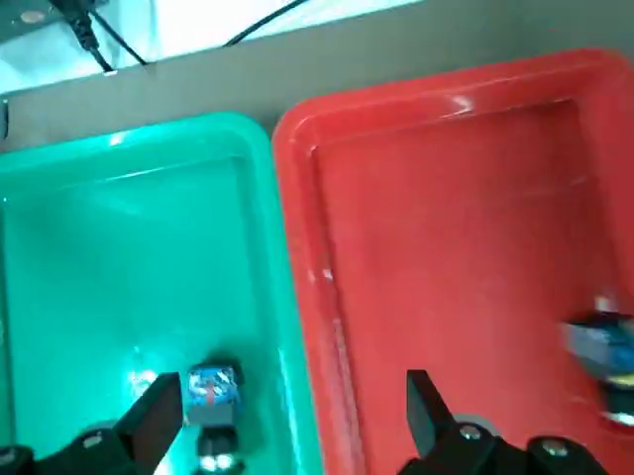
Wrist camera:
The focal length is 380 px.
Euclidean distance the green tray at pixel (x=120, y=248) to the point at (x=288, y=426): 19 cm
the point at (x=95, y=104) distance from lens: 32 cm
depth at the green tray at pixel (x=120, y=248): 31 cm
